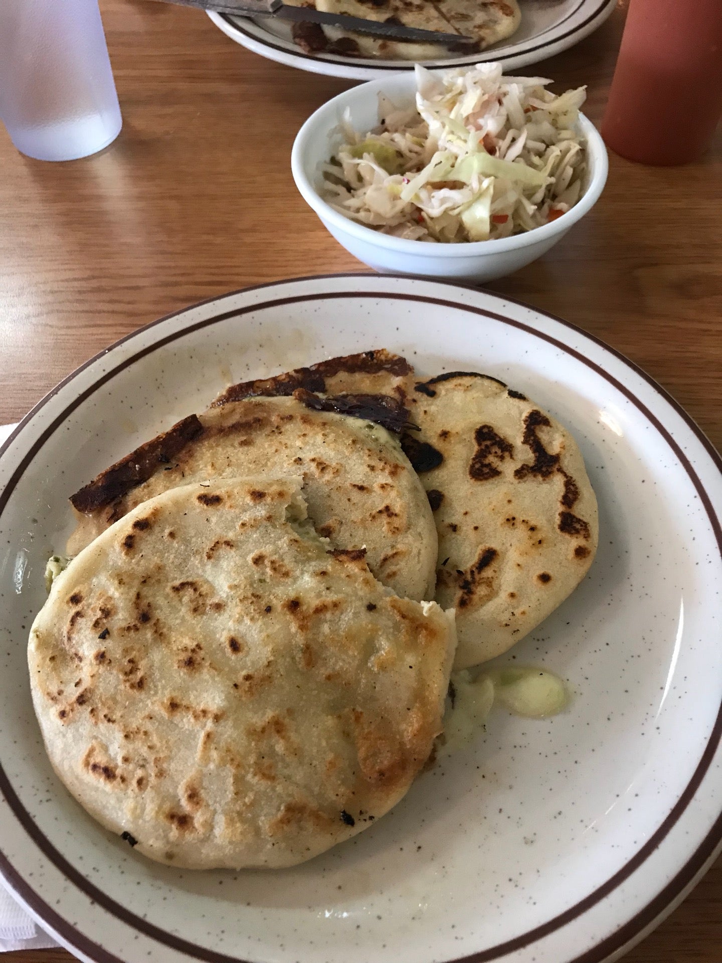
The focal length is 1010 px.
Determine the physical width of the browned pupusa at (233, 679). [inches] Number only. 4.7
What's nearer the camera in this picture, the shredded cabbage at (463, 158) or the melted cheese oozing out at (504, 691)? melted cheese oozing out
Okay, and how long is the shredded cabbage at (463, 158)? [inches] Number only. 4.3
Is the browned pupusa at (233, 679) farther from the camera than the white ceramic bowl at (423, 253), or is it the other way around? white ceramic bowl
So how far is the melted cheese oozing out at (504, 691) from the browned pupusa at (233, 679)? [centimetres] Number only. 8.6
